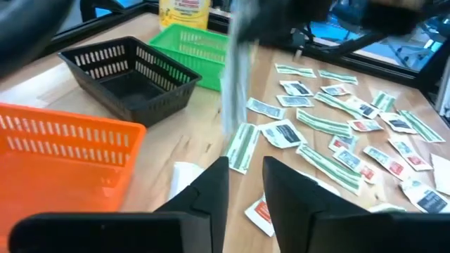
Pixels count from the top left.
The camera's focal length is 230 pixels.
I need to move sideways to line up with the orange bin at column 69, row 151, and the move is 17.2 centimeters left.
Distance from the fingertips to the long green-striped strip packet at column 324, row 98: 38.0 centimeters.
To grasp the green bin at column 194, row 46, the jaws have to slide left.
The up/down offset of the green bin at column 194, row 46 from the tool axis, in the gripper's own frame, is 5.6 centimeters up.
